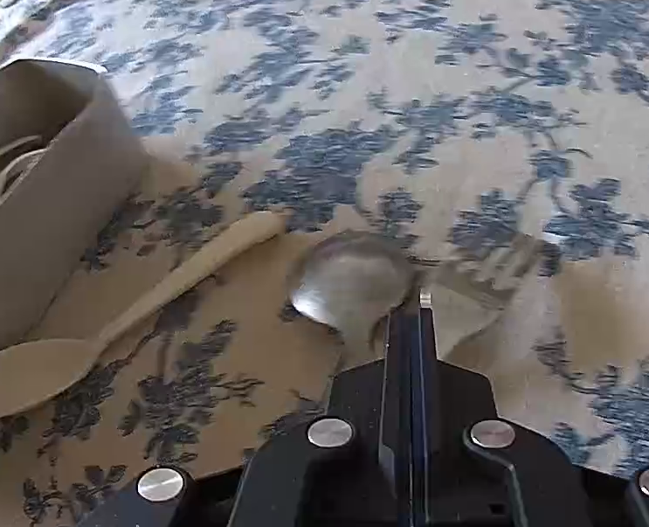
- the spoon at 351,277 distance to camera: 190mm
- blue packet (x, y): no blue packet in view
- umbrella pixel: no umbrella in view
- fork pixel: 483,286
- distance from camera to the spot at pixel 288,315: 197mm
